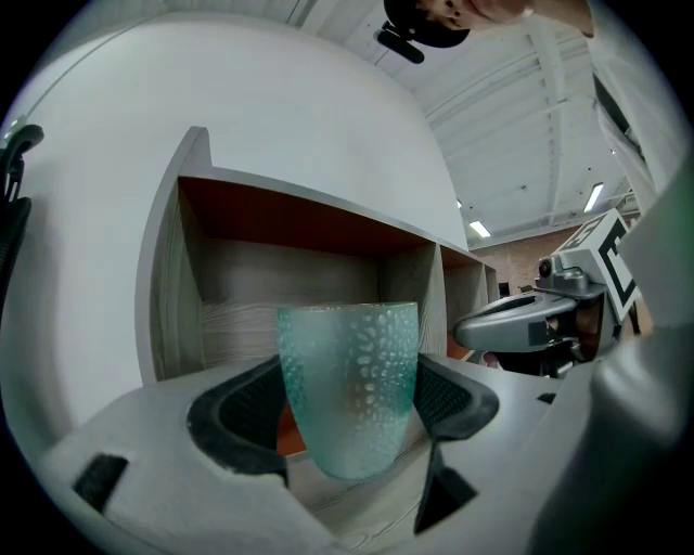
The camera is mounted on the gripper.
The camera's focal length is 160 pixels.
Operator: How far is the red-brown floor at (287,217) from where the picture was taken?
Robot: The camera depth at the red-brown floor at (287,217) is 14.7 cm.
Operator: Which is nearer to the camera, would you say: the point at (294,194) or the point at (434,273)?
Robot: When the point at (294,194) and the point at (434,273) are compared by distance to the camera, the closer is the point at (294,194).
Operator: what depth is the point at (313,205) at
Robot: The point at (313,205) appears at a camera distance of 13.0 cm.
